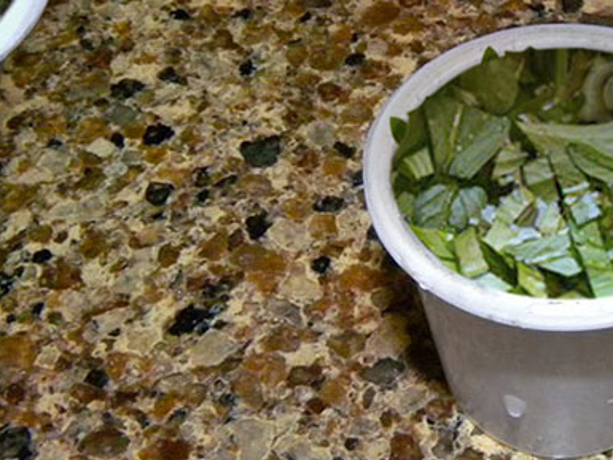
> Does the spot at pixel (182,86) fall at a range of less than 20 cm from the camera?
no
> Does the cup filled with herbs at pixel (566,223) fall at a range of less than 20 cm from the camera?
no
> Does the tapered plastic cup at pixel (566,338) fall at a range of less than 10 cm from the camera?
no
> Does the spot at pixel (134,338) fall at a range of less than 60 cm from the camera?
yes
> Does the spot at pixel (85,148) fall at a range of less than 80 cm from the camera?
yes
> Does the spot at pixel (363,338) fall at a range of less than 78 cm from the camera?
yes
